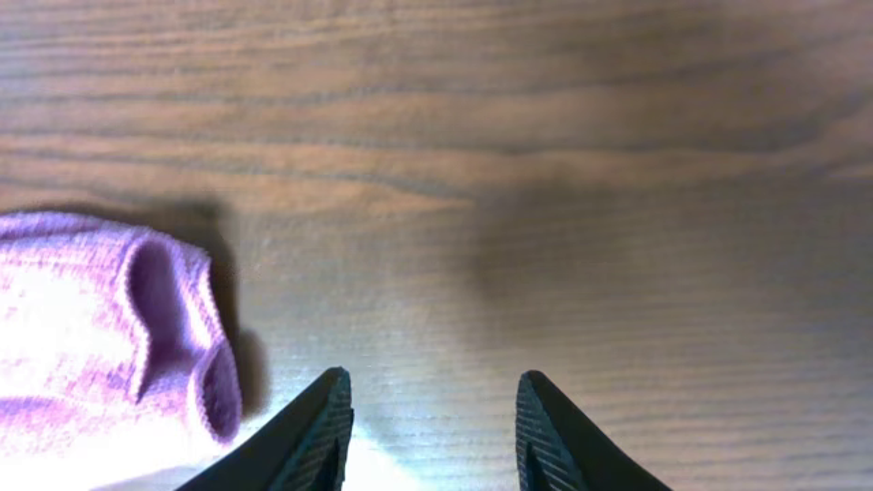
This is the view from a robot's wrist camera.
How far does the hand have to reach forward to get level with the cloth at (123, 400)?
1.8 inches
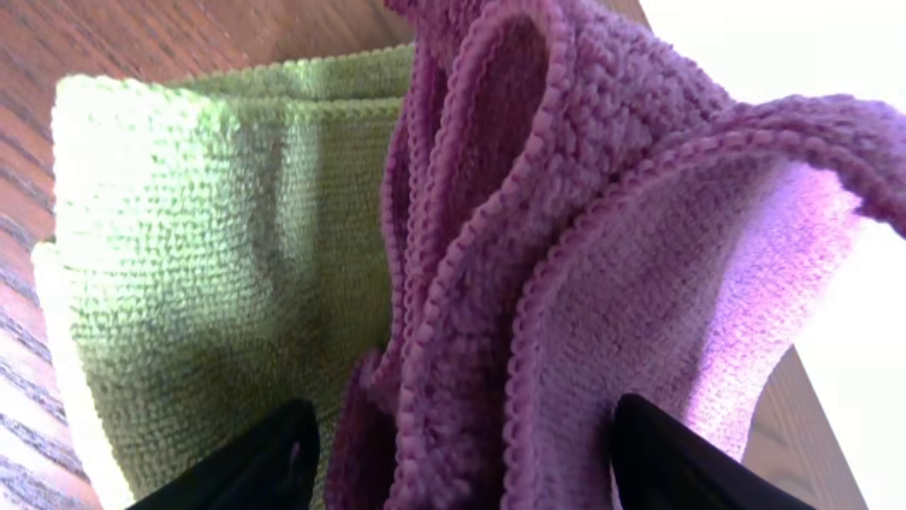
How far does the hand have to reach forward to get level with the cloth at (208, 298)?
0.4 inches
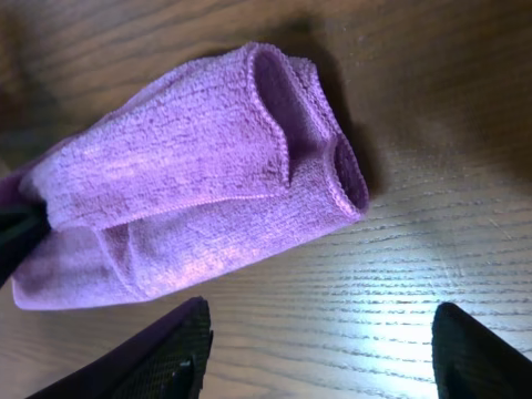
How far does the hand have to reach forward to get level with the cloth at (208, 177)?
3.4 inches
